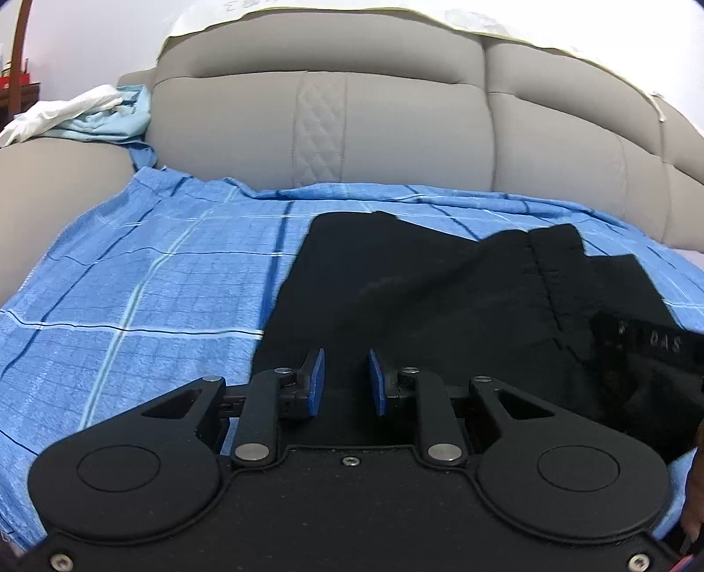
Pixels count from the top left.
Prompt: Tell me the distance from the viewpoint to the blue checked sheet at (154,281). Measure in cm. Roughly is fine.
Response: Approx. 22 cm.

Prompt: What distance is there between the point at (506,403) and the point at (273,65) (cm)? Roughly is fine.
Response: Approx. 62 cm.

Prompt: Judge whether the beige padded headboard at (330,132) lies more than 37 cm away from the camera.
Response: Yes.

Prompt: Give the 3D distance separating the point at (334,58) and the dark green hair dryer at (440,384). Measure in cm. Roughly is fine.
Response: Dark green hair dryer not visible.

Prompt: As seen in the photo, which lies farther from the camera: the point at (417,542) or the point at (539,427)?
Response: The point at (539,427).

